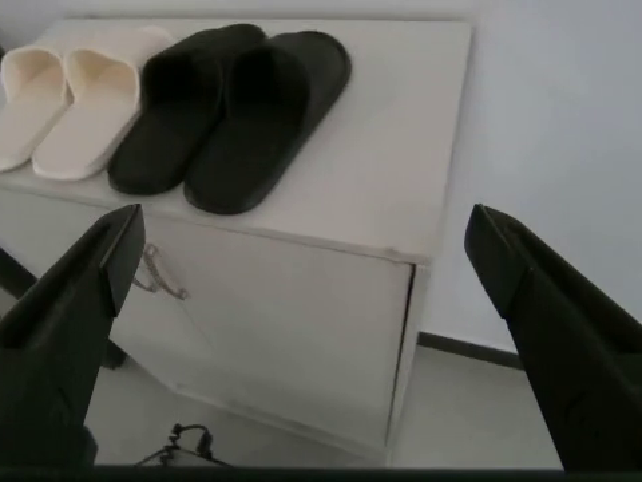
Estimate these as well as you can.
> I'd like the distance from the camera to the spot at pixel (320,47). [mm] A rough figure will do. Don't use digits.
Three hundred eighty-three millimetres.
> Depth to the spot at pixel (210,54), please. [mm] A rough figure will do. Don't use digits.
Three hundred sixty-seven millimetres.
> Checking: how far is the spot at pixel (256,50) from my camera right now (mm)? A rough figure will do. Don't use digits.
Three hundred sixty millimetres.
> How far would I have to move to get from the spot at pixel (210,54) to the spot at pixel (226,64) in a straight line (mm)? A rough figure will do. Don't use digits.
Nineteen millimetres.
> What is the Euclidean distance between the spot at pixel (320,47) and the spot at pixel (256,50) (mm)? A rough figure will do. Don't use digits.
Fifty-nine millimetres.
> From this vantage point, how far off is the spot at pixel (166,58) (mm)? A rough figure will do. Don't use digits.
Three hundred seventy-six millimetres.
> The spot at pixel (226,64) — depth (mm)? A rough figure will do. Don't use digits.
Three hundred sixty-four millimetres.
